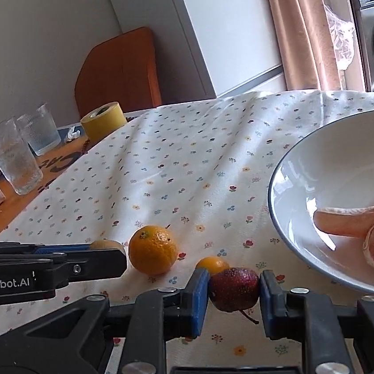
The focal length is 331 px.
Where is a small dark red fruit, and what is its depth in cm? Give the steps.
Location: (235, 288)
Opposite edges: (234, 267), (234, 312)
Size in the image = 312 − 267 = 45 px
Real size ≈ 1.8 cm
Depth = focal length × real size / size in the image = 331 × 1.8 / 45 = 13.2 cm
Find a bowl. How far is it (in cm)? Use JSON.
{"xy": [315, 170], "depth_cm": 26.3}
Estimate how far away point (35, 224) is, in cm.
37.2
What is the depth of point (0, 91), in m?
1.000
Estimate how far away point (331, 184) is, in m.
0.260
